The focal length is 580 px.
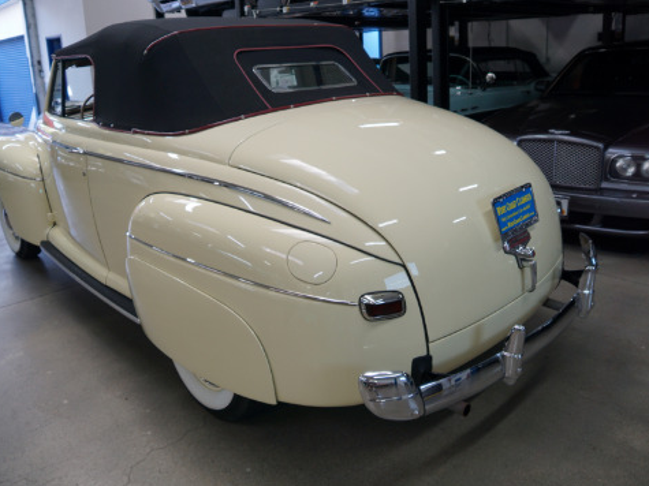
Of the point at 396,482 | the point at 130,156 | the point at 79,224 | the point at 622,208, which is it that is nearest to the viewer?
the point at 396,482

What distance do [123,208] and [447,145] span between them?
1418mm

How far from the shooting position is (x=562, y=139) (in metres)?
4.14

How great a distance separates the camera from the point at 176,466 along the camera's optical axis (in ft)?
7.14

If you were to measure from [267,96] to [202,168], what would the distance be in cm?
57

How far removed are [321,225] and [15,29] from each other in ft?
51.9

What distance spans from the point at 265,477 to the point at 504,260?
1.17 m

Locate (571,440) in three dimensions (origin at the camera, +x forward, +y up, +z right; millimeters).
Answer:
(2253, -761, 954)

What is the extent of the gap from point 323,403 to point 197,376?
1.94ft

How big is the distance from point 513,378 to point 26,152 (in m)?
3.20

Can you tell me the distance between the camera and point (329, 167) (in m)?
1.99

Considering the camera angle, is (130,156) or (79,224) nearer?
(130,156)

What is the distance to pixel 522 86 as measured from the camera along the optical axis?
26.9ft

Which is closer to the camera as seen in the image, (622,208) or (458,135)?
(458,135)

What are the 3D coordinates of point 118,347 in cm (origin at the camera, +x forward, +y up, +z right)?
(313, -57, -112)

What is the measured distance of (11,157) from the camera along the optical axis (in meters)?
3.68

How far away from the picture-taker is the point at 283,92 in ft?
8.56

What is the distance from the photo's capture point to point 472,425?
93.5 inches

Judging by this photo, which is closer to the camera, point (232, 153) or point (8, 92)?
point (232, 153)

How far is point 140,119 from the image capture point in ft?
8.38

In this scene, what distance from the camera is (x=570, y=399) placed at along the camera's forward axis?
2.53 meters

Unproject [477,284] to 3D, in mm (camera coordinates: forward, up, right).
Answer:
(1988, -142, 523)

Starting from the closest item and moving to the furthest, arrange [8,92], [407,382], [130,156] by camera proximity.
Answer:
[407,382] → [130,156] → [8,92]
